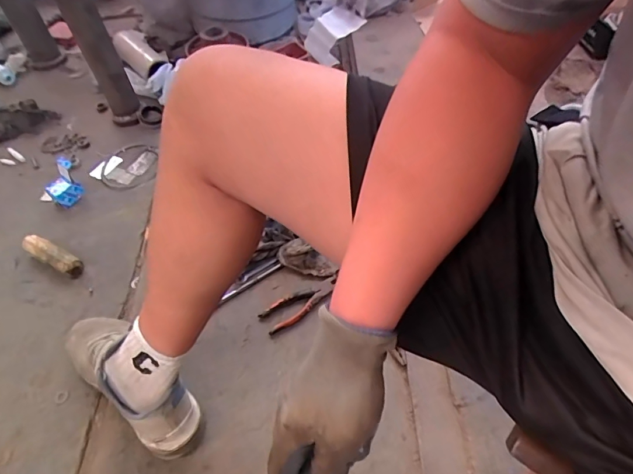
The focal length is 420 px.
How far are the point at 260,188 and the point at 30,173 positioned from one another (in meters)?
1.057

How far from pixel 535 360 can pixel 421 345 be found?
121 mm

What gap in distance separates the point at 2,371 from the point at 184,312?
502mm

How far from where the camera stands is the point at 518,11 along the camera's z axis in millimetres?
255

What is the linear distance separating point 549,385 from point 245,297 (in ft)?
2.048

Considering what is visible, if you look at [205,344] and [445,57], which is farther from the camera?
[205,344]

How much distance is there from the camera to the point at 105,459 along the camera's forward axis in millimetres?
681

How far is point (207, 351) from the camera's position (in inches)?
30.66

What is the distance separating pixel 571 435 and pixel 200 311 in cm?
41.5

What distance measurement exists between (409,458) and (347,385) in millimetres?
436

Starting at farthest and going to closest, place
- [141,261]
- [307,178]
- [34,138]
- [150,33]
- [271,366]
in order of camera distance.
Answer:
[150,33] → [34,138] → [141,261] → [271,366] → [307,178]

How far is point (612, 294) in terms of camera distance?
25.8 centimetres

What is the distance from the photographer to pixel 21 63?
160.3 centimetres

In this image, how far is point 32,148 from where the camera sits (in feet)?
4.089

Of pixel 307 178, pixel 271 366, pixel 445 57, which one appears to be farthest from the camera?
pixel 271 366

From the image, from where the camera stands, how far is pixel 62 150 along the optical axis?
1.251m

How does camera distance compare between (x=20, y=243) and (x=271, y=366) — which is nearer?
(x=271, y=366)

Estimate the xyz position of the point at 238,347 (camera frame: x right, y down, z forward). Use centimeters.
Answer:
(-14.7, 20.7, 78.8)

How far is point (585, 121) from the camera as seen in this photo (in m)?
0.343

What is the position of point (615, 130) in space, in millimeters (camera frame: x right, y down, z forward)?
(170, -60, 237)

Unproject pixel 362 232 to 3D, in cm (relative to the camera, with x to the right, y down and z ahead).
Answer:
(3.7, -0.4, 33.2)

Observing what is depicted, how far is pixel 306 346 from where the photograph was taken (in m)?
0.791
